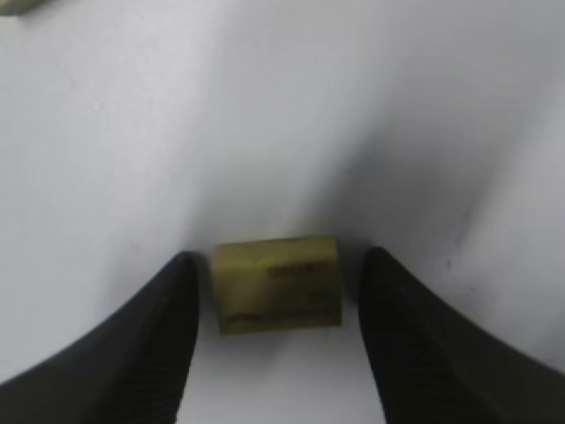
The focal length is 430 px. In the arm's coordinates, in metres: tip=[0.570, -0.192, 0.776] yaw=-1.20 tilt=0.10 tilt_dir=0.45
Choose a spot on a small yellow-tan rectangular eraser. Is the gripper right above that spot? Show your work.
Small yellow-tan rectangular eraser: at (278, 283)
Going straight down, the gripper lands at: (279, 286)
Offset right in the picture ≈ 0.000 m
Offset up in the picture ≈ 0.009 m
Picture right, in the arm's axes = (cos(yaw), sin(yaw)) = (cos(-1.20), sin(-1.20)) = (0.362, -0.932)
Picture up, in the arm's axes = (-sin(yaw), cos(yaw)) = (0.932, 0.362)
Move = offset right * picture right + offset up * picture up = 0.000 * (0.362, -0.932) + 0.009 * (0.932, 0.362) = (0.008, 0.003) m
New position = tip + move = (0.570, -0.192) + (0.008, 0.003) = (0.578, -0.189) m
Distance to move = sqrt(0.008^2 + 0.003^2) = 0.009 m
Lined up (within 0.02 m)? 0.009 < 0.02, so yes
